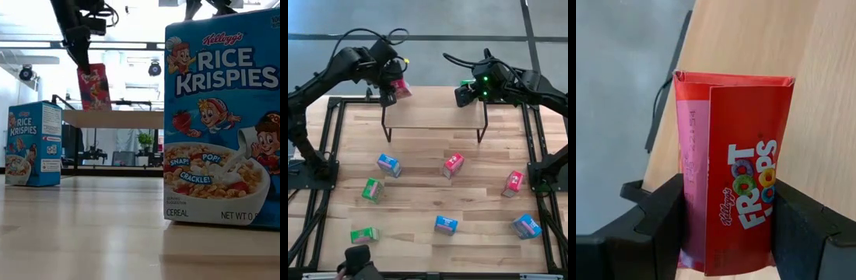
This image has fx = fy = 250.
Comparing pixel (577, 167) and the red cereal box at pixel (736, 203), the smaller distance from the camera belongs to the red cereal box at pixel (736, 203).
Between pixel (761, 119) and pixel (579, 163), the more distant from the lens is pixel (579, 163).
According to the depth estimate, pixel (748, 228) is 82 mm from the camera.
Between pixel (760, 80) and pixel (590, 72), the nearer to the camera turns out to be pixel (760, 80).
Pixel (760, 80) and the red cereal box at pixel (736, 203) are 39 mm apart.
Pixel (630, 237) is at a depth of 55 mm.
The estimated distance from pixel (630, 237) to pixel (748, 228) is 40 mm.
